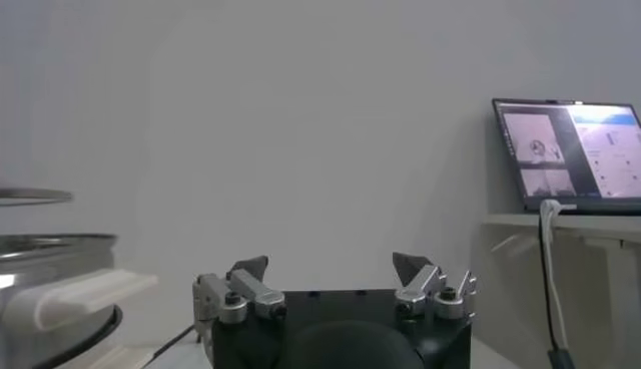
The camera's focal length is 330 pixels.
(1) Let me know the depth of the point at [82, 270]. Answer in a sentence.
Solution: Measured from the camera, the point at [82, 270] is 0.236 meters away.
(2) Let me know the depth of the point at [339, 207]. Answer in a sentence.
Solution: Measured from the camera, the point at [339, 207] is 0.631 meters away.
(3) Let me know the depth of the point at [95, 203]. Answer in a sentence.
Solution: Measured from the camera, the point at [95, 203] is 0.582 meters away.
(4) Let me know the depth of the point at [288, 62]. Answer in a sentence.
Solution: Measured from the camera, the point at [288, 62] is 0.624 meters away.
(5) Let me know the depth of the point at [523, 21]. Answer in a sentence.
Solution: Measured from the camera, the point at [523, 21] is 0.706 meters away.
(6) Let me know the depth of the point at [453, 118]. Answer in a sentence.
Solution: Measured from the camera, the point at [453, 118] is 0.670 meters away.
